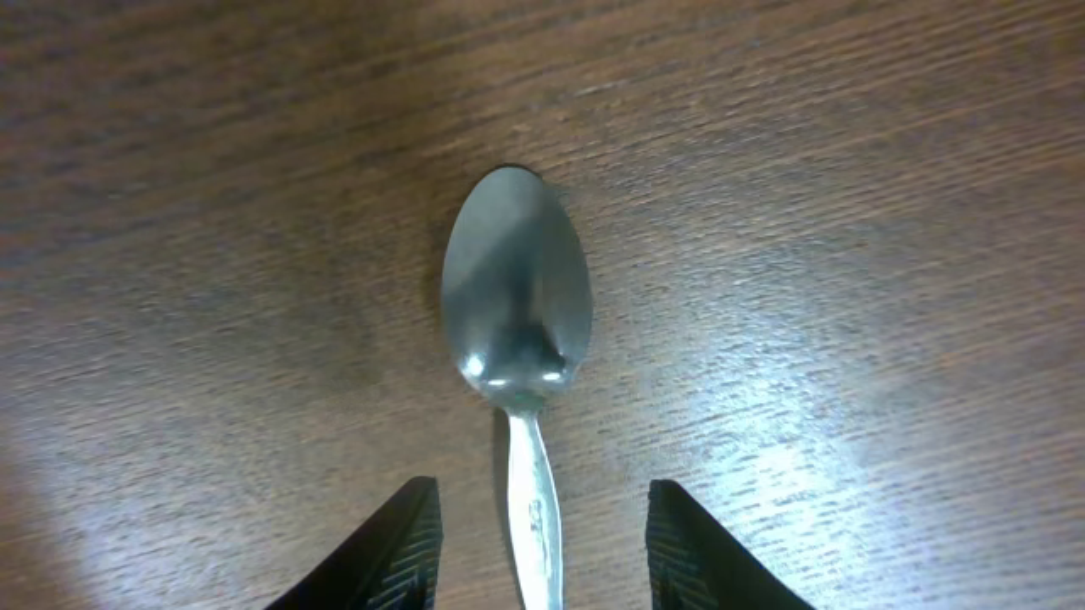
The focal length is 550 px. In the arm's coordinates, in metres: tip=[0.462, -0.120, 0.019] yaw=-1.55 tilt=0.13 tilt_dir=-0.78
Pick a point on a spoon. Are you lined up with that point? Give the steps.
Spoon: pixel (514, 278)
Going straight down, the gripper lands at: (527, 428)
Gap right in the image: about -0.002 m
Gap up in the image: about 0.035 m
Image right, in the arm's axes = (cos(yaw), sin(yaw)) = (cos(-1.55), sin(-1.55)) = (0.021, -1.000)
Image up, in the arm's axes = (-sin(yaw), cos(yaw)) = (1.000, 0.021)
Move = gap right * image right + gap up * image up = -0.002 * (0.021, -1.000) + 0.035 * (1.000, 0.021) = (0.035, 0.003) m
New position = tip + move = (0.462, -0.120) + (0.035, 0.003) = (0.497, -0.117) m
Distance to move = sqrt(0.035^2 + 0.003^2) = 0.035 m
Lined up (within 0.02 m)? 0.035 >= 0.02, so no
